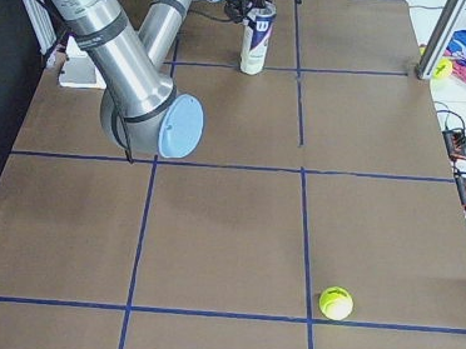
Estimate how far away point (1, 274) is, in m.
1.067
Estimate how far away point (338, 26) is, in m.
1.596
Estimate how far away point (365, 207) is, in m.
1.177
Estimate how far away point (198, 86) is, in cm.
141.8
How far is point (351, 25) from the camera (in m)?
1.598
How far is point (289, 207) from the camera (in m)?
1.180
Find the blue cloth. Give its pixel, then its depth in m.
(464, 41), 1.692 m
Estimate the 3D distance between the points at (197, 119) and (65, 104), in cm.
67.7
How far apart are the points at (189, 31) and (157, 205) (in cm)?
69.6
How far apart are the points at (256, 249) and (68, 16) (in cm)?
66.5
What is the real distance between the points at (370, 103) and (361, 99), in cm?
2.8
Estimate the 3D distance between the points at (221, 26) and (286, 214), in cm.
76.2
